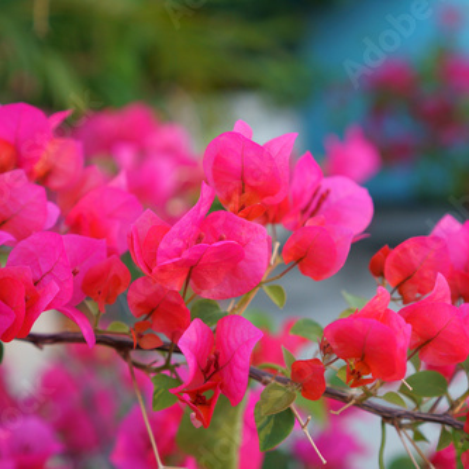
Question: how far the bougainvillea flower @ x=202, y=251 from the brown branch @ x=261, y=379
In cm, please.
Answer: 5.8

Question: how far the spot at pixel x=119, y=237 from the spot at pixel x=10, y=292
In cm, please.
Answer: 7.4

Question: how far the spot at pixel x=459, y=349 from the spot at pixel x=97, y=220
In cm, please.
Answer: 15.5

